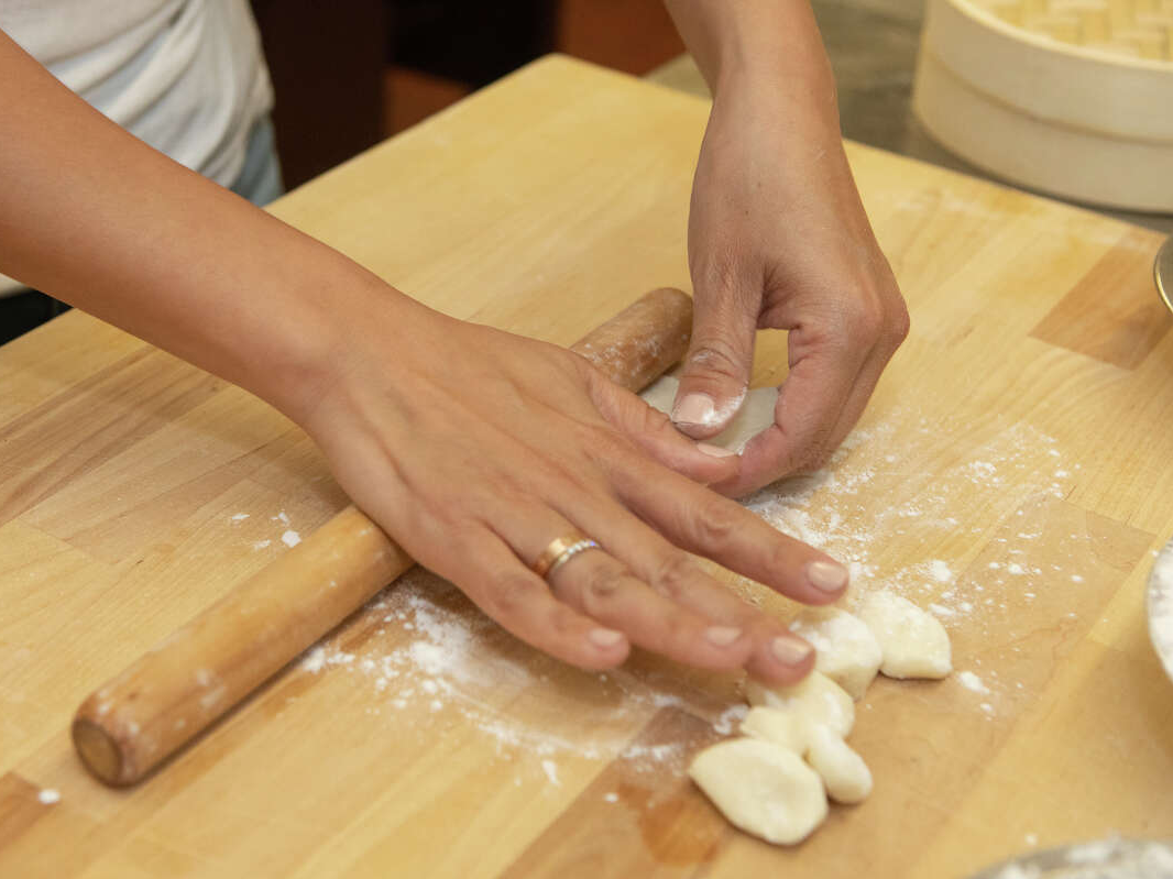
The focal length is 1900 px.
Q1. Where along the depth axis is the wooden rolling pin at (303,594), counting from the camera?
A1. It's about 617 mm away.

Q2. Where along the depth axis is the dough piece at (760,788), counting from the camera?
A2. It's about 572 mm away.

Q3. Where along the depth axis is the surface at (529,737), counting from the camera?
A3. It's about 602 mm away.

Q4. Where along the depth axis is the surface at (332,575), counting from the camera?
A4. It's about 625 mm away.

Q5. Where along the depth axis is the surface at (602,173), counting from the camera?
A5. It's about 923 mm away.

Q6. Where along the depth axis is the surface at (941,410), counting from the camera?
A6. It's about 755 mm away.

